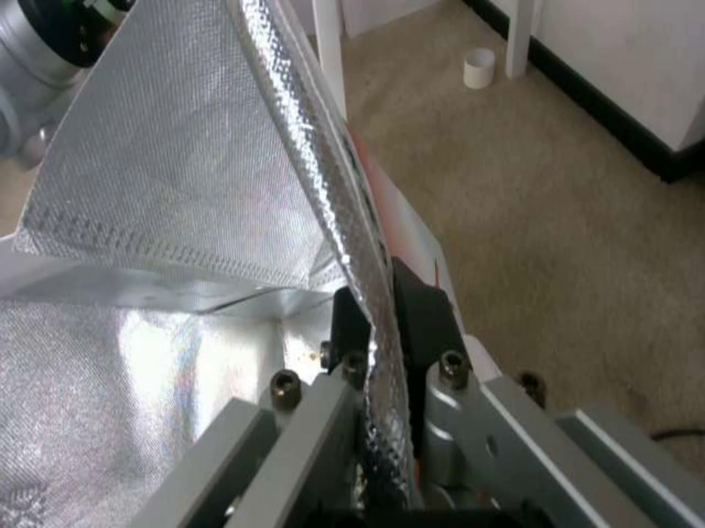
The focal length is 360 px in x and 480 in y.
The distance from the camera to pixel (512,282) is 68.3 cm.
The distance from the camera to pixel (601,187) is 76.0 cm.
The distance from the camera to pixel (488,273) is 70.2 cm.
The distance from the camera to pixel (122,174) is 13.5 cm.
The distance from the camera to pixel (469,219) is 77.9 cm.
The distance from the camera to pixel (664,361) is 57.0 cm.
